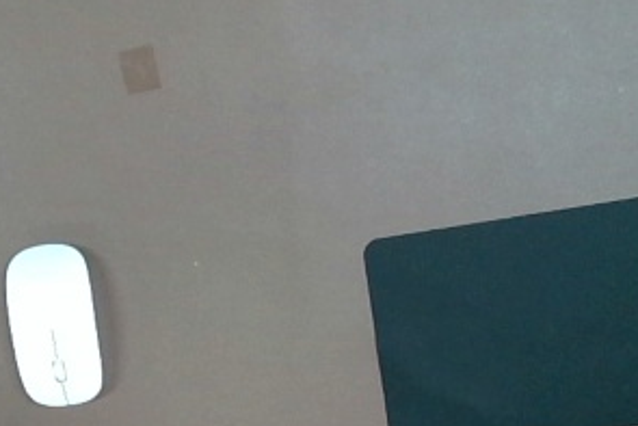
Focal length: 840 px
Q1. The white mouse @ (52,323) width?
(1) 0.057 metres
(2) 0.039 metres
A1. 1

Q2. Report the longest visible dimension of the white mouse @ (52,323).
(1) 0.060 metres
(2) 0.113 metres
A2. 2

